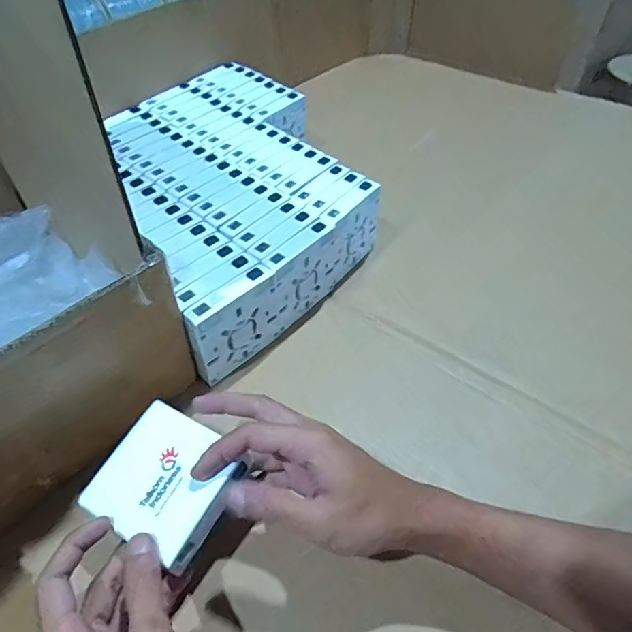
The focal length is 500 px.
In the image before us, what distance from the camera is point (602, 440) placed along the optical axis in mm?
420

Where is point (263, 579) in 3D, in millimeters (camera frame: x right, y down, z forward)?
(-36, 183, 348)

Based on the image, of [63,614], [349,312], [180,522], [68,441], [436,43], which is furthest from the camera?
[436,43]

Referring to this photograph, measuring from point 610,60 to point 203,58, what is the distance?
1.820 meters

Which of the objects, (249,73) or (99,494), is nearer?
(99,494)

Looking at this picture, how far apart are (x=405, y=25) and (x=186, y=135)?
0.601 meters

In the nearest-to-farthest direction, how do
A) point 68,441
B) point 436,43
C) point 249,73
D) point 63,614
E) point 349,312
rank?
point 63,614 → point 68,441 → point 349,312 → point 249,73 → point 436,43

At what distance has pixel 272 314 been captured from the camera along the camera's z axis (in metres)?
0.470

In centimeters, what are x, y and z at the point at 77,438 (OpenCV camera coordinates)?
(-17.2, 8.9, 36.0)

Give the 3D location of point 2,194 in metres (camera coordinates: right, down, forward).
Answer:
(-0.336, -0.130, 0.534)

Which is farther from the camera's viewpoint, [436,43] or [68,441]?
[436,43]

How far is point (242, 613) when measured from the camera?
0.335 m

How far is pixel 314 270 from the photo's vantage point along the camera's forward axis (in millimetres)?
496

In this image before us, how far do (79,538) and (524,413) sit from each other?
35.8 centimetres

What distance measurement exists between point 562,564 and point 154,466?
0.869ft

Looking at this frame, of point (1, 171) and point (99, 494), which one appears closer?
point (99, 494)

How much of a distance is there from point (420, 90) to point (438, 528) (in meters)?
0.829

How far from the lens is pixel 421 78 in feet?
2.960

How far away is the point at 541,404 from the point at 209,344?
0.974 ft

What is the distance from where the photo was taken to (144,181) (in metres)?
0.525

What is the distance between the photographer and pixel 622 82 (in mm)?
1883

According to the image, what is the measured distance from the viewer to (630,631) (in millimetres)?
284

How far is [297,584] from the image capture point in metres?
0.347
